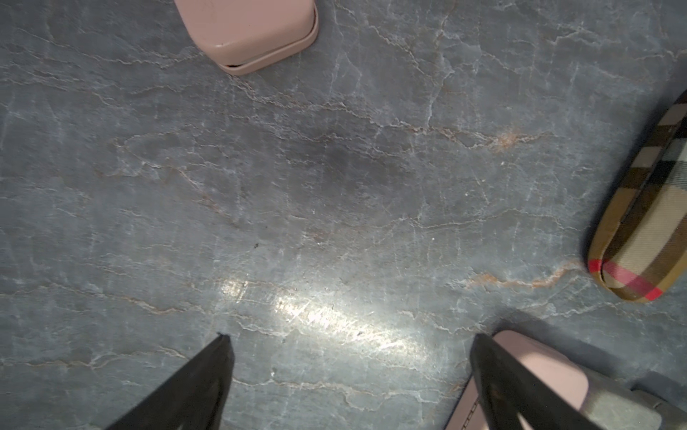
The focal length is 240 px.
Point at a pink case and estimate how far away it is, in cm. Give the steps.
Location: (247, 33)
Edges: (191, 37), (316, 37)
Span in the image = 316 − 191 = 125 px
Real span ≈ 6.7 cm
Distance from the camera = focal length × real span / span in the image = 240 × 6.7 / 125 = 12.9 cm
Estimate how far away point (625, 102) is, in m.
0.186
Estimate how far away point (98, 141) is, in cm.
14.8
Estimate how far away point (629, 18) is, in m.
0.178
